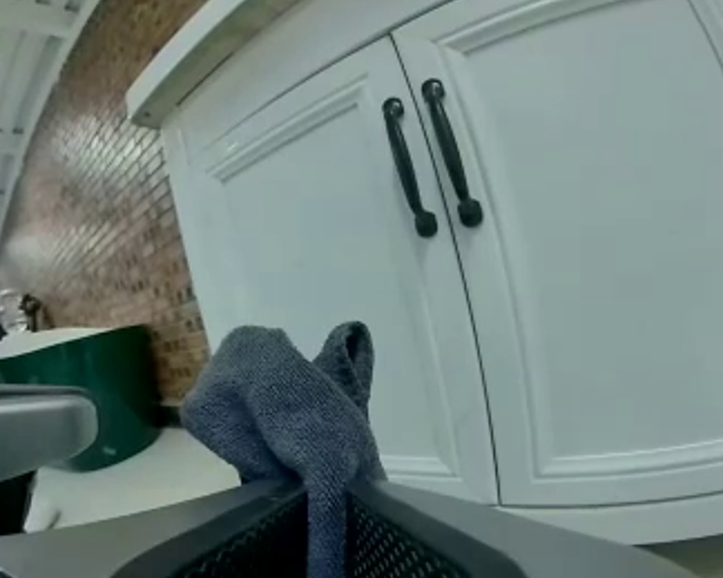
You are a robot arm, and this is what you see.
[request] How far is the surface at column 30, row 311 to the cabinet doors @ column 509, row 228? Answer in cm. Round it.
[reply] Around 397 centimeters.
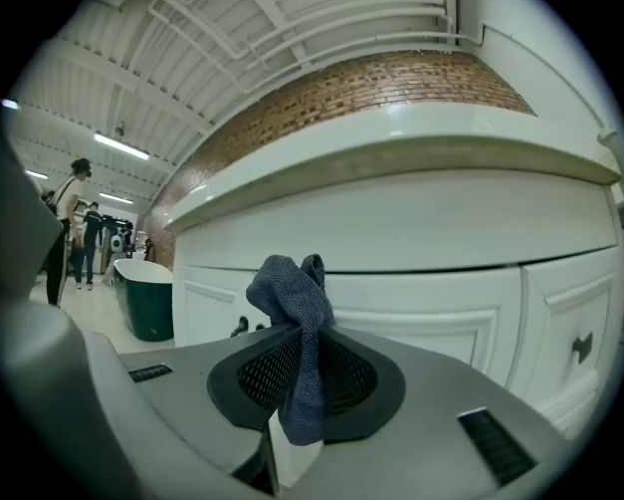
[request] How far is the surface at column 341, row 174 to the cloth @ column 290, row 291? Answer in cm. Round it.
[reply] Around 13 centimeters.
